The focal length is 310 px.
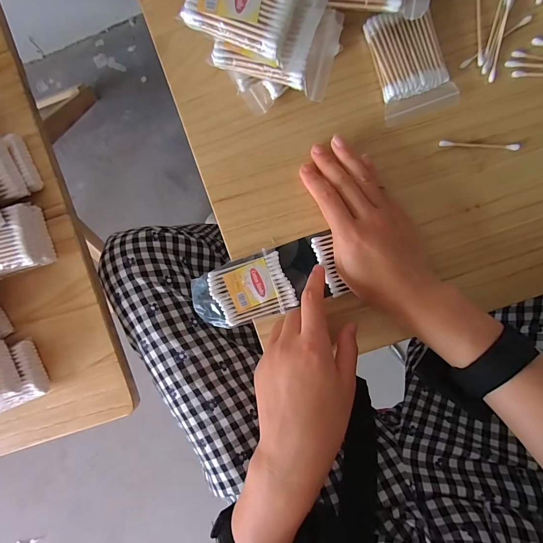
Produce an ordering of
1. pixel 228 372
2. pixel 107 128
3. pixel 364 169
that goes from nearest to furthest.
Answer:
1. pixel 364 169
2. pixel 228 372
3. pixel 107 128

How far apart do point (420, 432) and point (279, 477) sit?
18.8 centimetres

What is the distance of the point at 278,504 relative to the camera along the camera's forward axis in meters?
0.208

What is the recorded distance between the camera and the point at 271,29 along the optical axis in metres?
0.217

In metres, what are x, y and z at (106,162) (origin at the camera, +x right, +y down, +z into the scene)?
(-0.443, -0.292, 0.835)

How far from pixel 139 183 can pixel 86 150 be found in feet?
0.477

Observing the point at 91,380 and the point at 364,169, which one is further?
the point at 91,380

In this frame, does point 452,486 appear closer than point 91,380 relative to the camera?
Yes

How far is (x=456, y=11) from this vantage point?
0.941 ft

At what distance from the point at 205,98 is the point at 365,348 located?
0.288m

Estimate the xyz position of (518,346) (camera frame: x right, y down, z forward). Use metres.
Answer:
(0.179, 0.054, 0.225)

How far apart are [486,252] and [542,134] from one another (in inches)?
4.72

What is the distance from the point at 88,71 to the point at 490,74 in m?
0.916

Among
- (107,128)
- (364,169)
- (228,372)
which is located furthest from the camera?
(107,128)

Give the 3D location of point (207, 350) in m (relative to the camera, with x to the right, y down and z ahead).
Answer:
(-0.065, 0.080, 0.314)

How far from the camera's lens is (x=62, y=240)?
0.314 meters

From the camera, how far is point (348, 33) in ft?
0.942

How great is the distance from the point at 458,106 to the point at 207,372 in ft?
1.142

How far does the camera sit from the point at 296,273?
30.1cm

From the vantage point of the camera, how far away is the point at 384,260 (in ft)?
0.828

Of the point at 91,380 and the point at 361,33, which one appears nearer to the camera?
the point at 361,33

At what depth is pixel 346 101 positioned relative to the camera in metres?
0.293

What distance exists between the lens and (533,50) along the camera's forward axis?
11.33 inches
